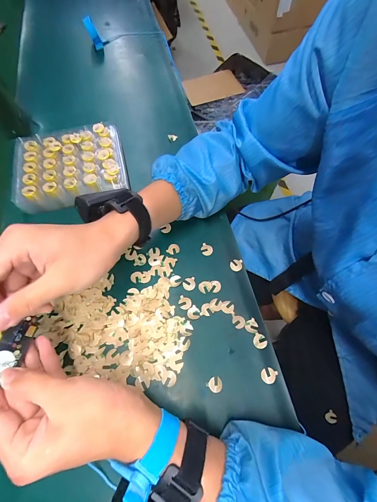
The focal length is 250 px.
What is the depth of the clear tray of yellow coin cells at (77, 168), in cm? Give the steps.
Opposite edges: (11, 180), (124, 157)
Actual size ≈ 19.4 cm
Apparent size = √((124 - 11)² + (180 - 157)²) = 115 px
Distance = focal length × actual size / apparent size = 250 × 19.4 / 115 = 42.2 cm
